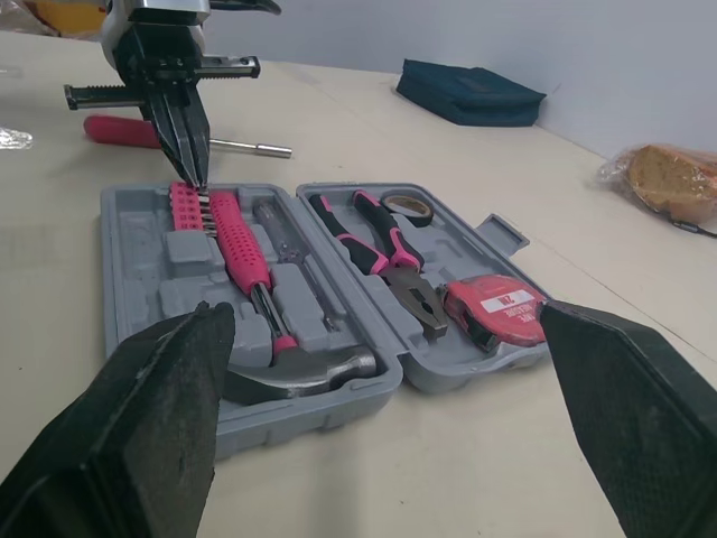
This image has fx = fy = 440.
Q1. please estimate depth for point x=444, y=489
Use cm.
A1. 19.5 centimetres

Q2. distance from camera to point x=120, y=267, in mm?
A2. 233 millimetres

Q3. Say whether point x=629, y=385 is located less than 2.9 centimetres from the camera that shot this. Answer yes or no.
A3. no

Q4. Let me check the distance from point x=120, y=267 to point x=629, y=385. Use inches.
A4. 9.2 inches

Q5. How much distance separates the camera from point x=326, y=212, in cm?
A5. 33.7 centimetres

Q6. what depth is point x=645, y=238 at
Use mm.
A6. 480 millimetres

